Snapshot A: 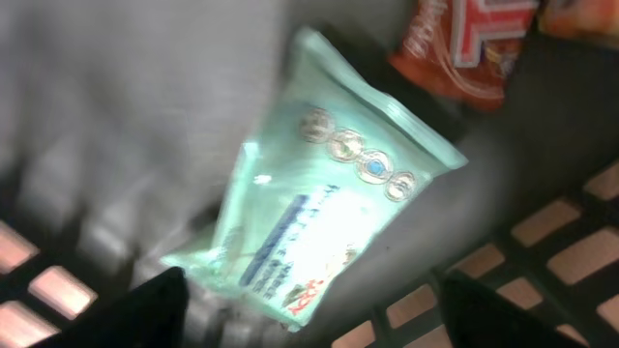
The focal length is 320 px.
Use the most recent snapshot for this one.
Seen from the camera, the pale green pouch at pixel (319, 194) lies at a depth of 13.3 centimeters.
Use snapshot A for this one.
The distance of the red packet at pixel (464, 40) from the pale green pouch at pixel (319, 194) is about 8.4 centimeters.
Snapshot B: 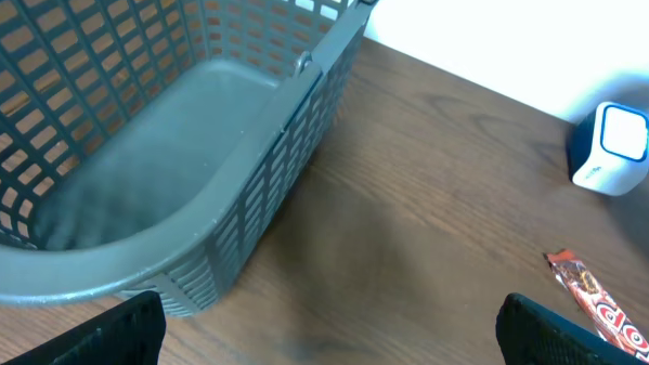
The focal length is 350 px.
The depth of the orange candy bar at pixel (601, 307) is 43.1 centimeters.
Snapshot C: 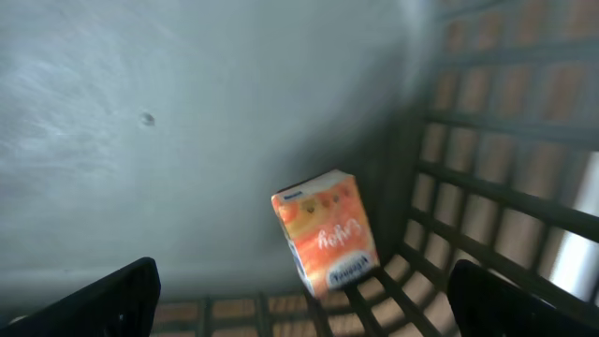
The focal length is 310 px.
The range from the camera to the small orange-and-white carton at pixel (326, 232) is 18.5 centimeters.
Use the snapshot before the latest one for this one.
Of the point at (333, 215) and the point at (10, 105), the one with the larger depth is the point at (333, 215).
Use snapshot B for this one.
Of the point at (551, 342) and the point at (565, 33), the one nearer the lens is the point at (551, 342).
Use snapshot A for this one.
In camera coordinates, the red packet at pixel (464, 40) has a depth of 12.1 centimeters.
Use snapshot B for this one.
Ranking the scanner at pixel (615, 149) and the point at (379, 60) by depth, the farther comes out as the point at (379, 60).
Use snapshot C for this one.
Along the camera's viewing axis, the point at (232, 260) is 20.6 centimeters out.
